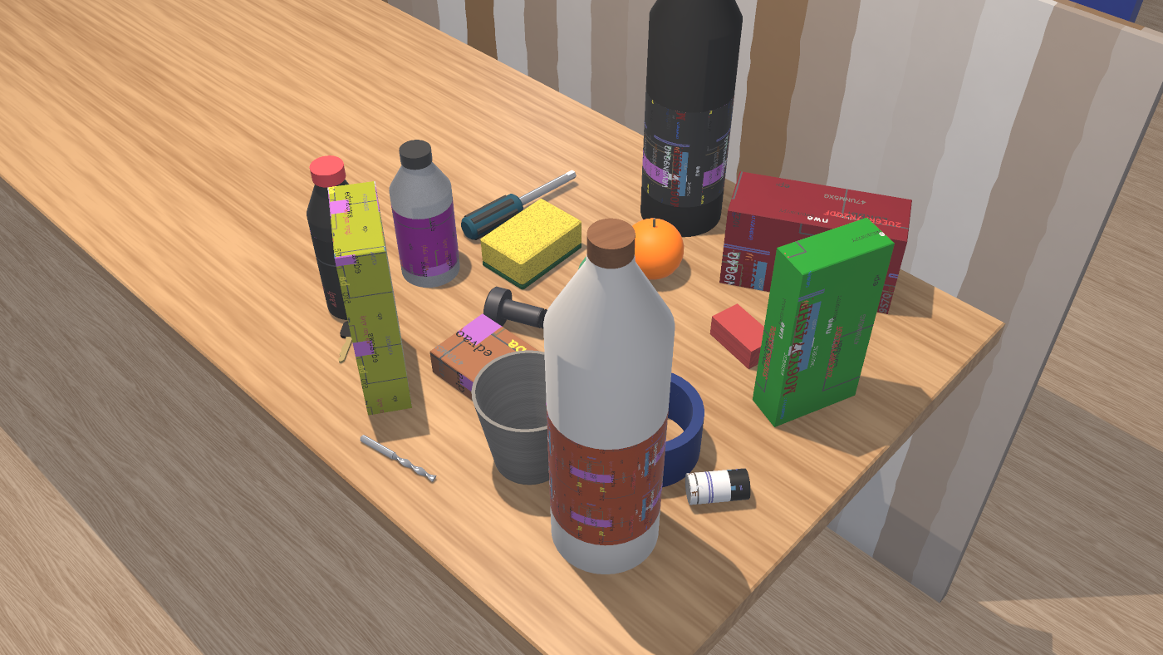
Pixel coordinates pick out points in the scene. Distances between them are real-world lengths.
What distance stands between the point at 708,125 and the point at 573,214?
19.5cm

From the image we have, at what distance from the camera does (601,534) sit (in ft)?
2.681

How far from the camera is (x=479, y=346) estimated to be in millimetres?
995

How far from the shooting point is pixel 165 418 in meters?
1.904

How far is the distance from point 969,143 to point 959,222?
0.338ft

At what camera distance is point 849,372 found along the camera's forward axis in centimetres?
95.9

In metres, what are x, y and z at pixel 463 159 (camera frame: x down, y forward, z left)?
(-0.195, 1.253, 0.136)

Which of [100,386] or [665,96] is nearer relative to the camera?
[665,96]

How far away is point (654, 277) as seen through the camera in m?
1.080

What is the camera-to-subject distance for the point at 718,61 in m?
1.010

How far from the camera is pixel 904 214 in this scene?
3.371ft

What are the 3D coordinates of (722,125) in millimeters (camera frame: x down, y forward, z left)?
(-199, 1068, -139)

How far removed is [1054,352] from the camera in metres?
2.015

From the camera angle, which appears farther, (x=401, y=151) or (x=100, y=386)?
(x=100, y=386)

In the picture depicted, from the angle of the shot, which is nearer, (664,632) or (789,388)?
(664,632)

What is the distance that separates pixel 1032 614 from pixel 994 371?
0.508m

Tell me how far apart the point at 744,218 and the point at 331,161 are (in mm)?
388
